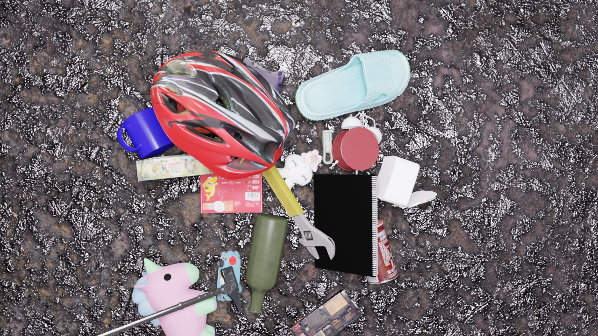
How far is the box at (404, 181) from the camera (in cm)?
90.8
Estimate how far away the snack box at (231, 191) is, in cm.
93.6
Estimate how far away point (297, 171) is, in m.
0.914
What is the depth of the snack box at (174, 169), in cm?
87.1
